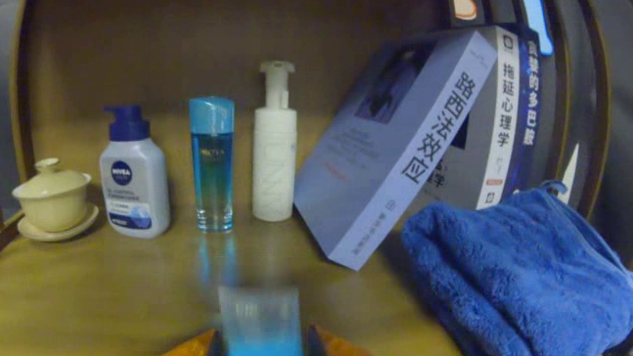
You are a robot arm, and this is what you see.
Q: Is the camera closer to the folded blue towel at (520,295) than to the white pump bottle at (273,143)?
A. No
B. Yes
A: B. Yes
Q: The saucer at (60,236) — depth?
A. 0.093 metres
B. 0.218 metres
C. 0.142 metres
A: B. 0.218 metres
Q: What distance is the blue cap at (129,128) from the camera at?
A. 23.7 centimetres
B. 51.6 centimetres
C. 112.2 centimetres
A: A. 23.7 centimetres
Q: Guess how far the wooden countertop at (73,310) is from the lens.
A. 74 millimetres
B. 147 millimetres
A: B. 147 millimetres
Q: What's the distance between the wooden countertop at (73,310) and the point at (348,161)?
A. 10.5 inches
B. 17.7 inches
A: A. 10.5 inches
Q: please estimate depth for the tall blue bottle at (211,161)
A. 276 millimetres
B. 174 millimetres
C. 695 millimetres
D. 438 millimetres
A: A. 276 millimetres
